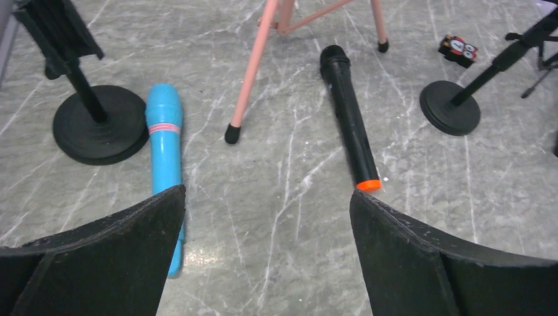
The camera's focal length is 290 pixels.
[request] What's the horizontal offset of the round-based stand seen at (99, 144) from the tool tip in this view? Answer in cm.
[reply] 21.4 centimeters left
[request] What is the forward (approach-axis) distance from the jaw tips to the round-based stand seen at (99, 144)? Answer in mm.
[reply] 149 millimeters
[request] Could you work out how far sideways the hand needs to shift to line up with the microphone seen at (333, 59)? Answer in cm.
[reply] 9.0 centimeters right
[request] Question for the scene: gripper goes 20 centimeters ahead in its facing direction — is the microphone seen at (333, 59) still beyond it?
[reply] yes
